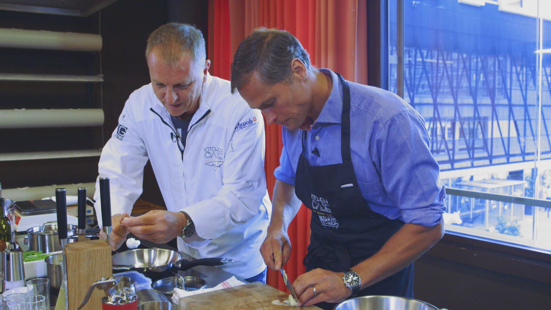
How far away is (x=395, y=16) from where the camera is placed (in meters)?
2.81

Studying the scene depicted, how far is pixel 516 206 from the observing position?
2455 millimetres

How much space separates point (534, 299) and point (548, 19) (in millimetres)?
1339

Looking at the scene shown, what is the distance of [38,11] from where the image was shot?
12.2 feet

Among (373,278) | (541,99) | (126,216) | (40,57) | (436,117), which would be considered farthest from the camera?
(40,57)

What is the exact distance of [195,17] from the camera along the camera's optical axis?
4.08 metres

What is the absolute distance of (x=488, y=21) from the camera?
252cm

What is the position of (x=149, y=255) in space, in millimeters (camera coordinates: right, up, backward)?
(-460, -366, -1697)

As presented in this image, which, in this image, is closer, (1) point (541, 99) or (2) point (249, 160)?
(2) point (249, 160)

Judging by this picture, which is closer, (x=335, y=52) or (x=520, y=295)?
(x=520, y=295)

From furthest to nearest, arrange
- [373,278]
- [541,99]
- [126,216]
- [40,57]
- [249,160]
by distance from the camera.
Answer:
[40,57]
[541,99]
[249,160]
[126,216]
[373,278]

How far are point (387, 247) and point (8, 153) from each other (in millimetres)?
3341

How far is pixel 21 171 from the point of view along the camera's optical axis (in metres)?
4.02

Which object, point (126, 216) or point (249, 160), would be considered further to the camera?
point (249, 160)

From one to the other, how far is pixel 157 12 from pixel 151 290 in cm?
359

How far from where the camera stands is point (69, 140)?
419 centimetres

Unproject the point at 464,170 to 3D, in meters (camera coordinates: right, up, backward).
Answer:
(1.09, -0.09, -2.68)

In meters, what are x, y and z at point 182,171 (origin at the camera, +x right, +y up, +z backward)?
(-0.41, -0.07, -2.06)

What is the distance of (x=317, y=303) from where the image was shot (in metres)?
1.50

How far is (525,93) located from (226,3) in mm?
2473

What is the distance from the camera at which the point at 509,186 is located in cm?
249

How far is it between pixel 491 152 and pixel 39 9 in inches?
136

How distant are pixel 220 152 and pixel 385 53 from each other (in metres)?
1.36
